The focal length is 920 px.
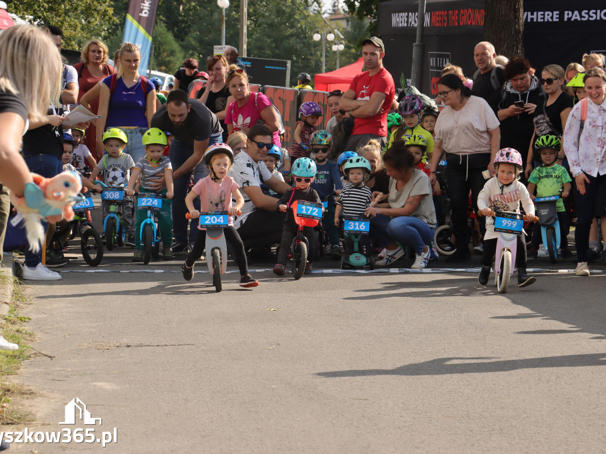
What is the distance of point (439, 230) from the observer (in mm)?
11421

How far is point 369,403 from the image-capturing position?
5180 millimetres

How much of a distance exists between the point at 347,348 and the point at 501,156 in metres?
3.71

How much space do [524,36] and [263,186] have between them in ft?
22.4

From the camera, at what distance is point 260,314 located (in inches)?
309

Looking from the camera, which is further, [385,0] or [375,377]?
[385,0]

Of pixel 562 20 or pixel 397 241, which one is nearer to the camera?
pixel 397 241

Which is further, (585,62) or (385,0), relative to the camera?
(385,0)

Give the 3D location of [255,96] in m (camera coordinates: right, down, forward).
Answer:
(-0.62, -1.70, 11.94)

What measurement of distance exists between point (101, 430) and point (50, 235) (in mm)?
6066

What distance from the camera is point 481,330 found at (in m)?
7.21

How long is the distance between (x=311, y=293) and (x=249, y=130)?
3.11 meters

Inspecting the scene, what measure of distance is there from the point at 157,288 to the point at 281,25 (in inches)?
2776

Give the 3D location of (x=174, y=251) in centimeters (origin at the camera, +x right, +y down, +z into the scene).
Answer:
(-166, 32, 1185)

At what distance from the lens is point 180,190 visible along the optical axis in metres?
11.4

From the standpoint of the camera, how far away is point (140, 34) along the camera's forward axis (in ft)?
73.4

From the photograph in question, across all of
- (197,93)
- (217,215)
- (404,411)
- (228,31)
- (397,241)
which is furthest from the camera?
(228,31)

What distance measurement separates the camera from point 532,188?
36.7 feet

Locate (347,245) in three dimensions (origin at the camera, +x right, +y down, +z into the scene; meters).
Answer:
(0.52, 0.21, 10.73)

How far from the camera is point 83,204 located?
10525 mm

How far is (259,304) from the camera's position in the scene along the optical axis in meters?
8.33

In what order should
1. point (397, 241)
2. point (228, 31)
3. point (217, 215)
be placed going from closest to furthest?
1. point (217, 215)
2. point (397, 241)
3. point (228, 31)

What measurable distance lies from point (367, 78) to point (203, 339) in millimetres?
6094
